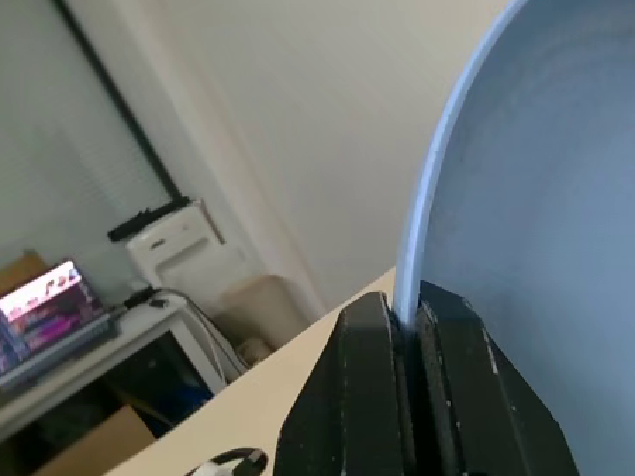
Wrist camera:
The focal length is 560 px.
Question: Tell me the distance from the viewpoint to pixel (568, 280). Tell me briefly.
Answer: Depth: 12.4 cm.

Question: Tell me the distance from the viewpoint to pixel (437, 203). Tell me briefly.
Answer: Depth: 10.8 cm.

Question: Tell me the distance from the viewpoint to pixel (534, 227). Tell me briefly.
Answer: Depth: 12.3 cm.

